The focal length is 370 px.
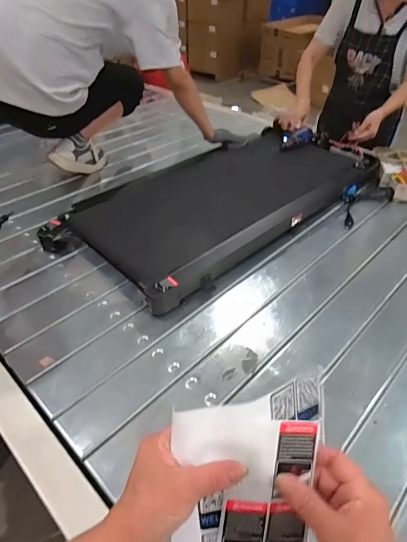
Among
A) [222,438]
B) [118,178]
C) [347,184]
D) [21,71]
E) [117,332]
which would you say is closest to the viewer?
[222,438]

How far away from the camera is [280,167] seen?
4.378ft

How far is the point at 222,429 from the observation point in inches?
12.02

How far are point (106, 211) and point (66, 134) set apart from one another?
1.171 feet

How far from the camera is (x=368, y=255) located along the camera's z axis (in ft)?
3.487

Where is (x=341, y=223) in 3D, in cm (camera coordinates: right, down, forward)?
(44.3, -15.2, 119.0)

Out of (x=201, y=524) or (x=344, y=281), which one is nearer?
(x=201, y=524)

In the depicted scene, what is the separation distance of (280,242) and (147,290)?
17.95 inches

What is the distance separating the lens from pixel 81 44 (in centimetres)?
107.0

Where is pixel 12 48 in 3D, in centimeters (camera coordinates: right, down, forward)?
(-53.6, -62.4, 104.4)

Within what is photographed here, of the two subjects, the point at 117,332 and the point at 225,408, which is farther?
the point at 117,332

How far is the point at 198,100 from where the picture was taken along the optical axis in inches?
53.06

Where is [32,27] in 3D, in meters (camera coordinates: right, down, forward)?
(-0.469, -0.670, 1.022)

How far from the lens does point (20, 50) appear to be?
104.8 centimetres

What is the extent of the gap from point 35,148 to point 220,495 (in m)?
1.762

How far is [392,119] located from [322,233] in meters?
0.804

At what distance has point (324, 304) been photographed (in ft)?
2.960

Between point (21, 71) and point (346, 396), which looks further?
point (21, 71)

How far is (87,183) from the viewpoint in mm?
1475

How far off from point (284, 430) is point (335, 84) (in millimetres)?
1706

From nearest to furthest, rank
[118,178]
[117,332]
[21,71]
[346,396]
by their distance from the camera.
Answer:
[346,396]
[117,332]
[21,71]
[118,178]

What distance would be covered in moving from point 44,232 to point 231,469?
35.78 inches

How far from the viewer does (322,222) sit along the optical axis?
1.199m
